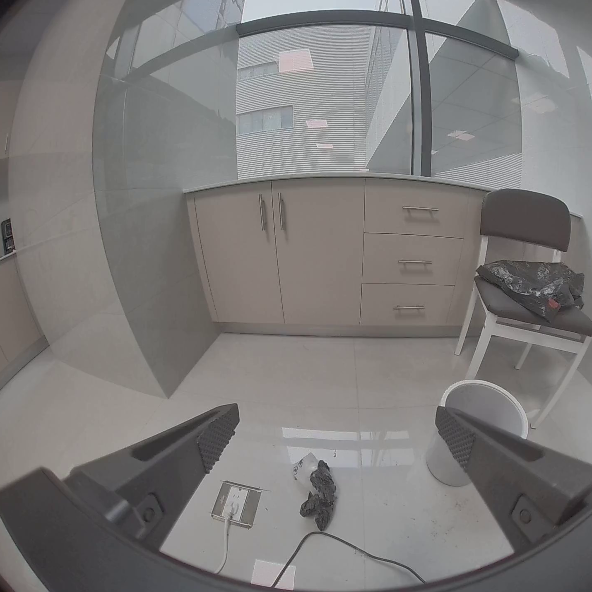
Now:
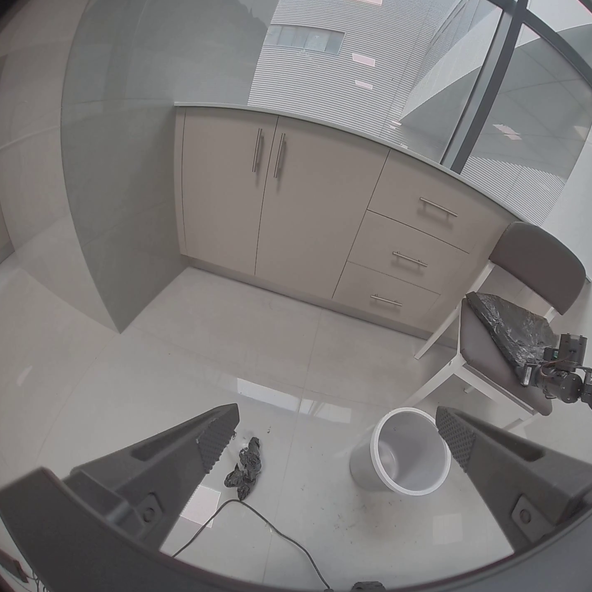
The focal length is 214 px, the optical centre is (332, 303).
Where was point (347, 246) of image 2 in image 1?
[358, 269]
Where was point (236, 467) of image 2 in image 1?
[309, 495]
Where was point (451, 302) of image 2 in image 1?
[467, 288]
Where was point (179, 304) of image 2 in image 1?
[221, 364]
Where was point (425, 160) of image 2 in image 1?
[396, 176]
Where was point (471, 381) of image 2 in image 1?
[510, 334]
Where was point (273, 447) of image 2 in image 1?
[343, 469]
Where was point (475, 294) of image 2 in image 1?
[482, 267]
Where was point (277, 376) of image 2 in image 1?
[329, 403]
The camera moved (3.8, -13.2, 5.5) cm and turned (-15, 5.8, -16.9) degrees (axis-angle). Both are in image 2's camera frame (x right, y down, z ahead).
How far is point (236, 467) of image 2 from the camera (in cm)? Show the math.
In image 1: (309, 495)
Lens distortion: too large to triangulate
Depth by eye ~ 48.4 cm
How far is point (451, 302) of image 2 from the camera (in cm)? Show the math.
In image 1: (467, 288)
Lens distortion: too large to triangulate
Depth by eye ~ 92.0 cm
